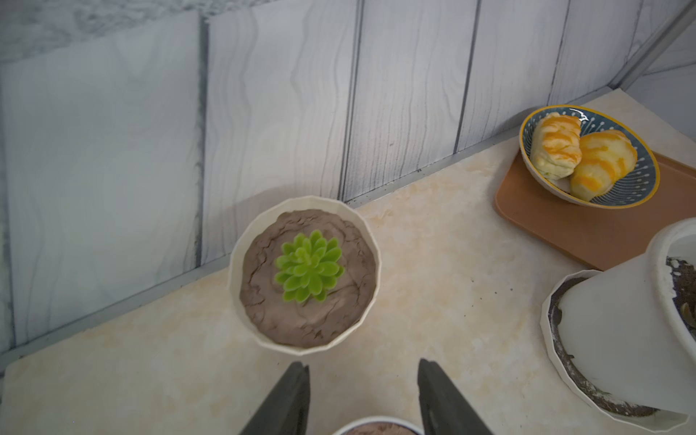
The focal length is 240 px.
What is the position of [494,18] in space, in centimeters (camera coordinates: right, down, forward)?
(15.2, -22.0, 27.0)

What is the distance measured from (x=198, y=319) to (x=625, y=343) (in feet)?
1.515

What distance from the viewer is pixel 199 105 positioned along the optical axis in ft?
0.666

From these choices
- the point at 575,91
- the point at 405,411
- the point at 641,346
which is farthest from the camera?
the point at 575,91

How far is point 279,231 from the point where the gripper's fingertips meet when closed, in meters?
0.178

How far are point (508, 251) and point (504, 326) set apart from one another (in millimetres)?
102

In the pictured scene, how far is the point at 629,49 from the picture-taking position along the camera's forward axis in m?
0.446

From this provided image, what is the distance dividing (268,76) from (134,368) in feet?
1.144

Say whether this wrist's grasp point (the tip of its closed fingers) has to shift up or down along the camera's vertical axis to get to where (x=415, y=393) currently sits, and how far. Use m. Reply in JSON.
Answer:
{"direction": "down", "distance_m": 0.127}

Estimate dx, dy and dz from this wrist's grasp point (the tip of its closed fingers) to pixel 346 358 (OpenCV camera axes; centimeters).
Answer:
(-1.2, 9.6, 20.4)

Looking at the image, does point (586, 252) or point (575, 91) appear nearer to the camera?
point (586, 252)

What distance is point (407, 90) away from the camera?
0.287m

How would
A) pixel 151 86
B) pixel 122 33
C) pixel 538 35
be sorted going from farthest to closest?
pixel 538 35 > pixel 151 86 > pixel 122 33

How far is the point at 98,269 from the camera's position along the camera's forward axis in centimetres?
27.1

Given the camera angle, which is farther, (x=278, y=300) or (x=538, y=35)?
(x=538, y=35)

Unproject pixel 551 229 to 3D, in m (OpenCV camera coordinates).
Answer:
(0.295, -0.002, 0.369)

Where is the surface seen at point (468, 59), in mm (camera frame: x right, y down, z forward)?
(136, -194, 295)

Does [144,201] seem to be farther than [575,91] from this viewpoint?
No

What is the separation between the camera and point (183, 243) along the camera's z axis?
302mm

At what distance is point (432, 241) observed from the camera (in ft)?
1.196

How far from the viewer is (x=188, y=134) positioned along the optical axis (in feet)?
0.707

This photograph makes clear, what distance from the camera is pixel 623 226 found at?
0.374m

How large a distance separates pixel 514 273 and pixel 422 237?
0.134m

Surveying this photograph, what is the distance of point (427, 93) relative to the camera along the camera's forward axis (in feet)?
0.995

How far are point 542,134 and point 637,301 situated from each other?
0.918 feet

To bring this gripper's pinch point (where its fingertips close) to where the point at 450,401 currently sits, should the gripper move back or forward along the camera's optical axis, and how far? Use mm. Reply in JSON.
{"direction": "back", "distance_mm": 25}

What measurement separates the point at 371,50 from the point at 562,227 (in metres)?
0.365
